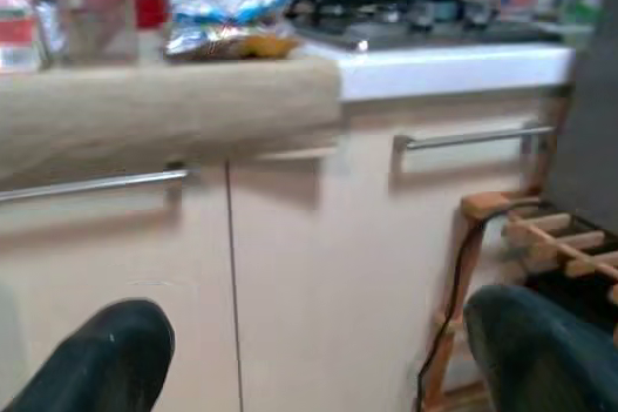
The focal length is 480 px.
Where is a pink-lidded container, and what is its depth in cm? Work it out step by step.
Pixel: (96, 13)
Opposite edges: (61, 25), (135, 22)
Span in the image = sqrt((135 - 61)^2 + (25 - 22)^2) = 74 px
Real span ≈ 6.0 cm
Distance from the camera = focal length * real span / span in the image = 480 * 6.0 / 74 = 38.9 cm
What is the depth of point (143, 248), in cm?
49.9
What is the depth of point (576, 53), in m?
0.502
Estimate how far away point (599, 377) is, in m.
0.065
